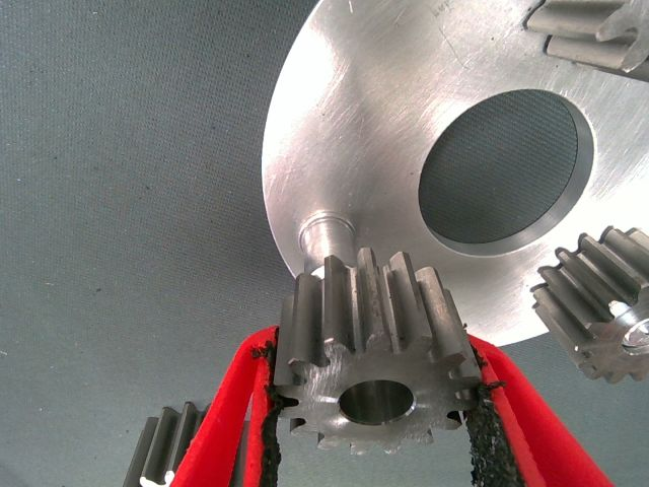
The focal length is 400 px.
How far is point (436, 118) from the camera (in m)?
0.104
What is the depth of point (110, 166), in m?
0.110
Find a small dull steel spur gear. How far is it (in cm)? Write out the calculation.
Position in the image: (377, 367)
Edge pixels: (274, 380), (462, 324)
Apparent size = √((462 − 274)² + (380 − 324)²) = 196 px
True size ≈ 3.8 cm
Distance from the camera = focal length × true size ÷ apparent size = 400 × 3.8 ÷ 196 = 7.8 cm
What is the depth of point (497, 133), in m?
0.115
